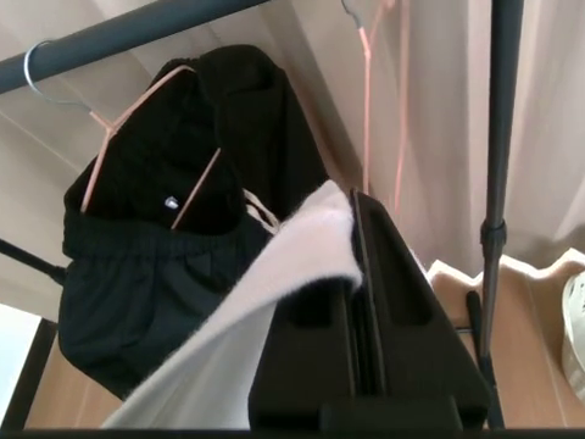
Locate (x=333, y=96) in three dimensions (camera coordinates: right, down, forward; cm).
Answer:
(6.5, -18.8, 60.7)

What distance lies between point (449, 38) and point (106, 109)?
544 mm

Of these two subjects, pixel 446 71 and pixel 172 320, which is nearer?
pixel 172 320

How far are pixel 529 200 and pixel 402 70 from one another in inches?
20.09

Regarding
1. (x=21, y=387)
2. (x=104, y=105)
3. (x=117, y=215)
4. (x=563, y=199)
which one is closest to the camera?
(x=117, y=215)

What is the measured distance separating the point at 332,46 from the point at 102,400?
5.000 feet

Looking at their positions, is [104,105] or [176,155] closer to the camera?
[176,155]

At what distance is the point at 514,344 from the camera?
1.110 metres

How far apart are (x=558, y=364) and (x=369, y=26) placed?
1.040 metres

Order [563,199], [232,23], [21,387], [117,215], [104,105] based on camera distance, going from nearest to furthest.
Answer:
1. [117,215]
2. [232,23]
3. [104,105]
4. [563,199]
5. [21,387]

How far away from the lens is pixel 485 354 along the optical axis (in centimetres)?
104.1

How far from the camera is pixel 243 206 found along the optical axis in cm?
49.8

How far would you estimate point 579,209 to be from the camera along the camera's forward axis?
86.5 centimetres

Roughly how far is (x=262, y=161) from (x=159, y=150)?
0.152 meters

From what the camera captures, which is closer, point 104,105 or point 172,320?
point 172,320

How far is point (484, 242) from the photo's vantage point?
51.6 cm

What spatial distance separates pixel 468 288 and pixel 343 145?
2.610 feet

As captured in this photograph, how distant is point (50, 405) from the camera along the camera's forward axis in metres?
1.570

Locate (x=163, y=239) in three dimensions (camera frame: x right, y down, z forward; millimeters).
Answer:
(-138, 22, 440)

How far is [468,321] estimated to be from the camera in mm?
1188

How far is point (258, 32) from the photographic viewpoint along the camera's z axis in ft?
1.754

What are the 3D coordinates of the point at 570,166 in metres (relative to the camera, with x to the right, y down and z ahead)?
(0.548, -0.104, 0.741)

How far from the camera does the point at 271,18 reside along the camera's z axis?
516 millimetres
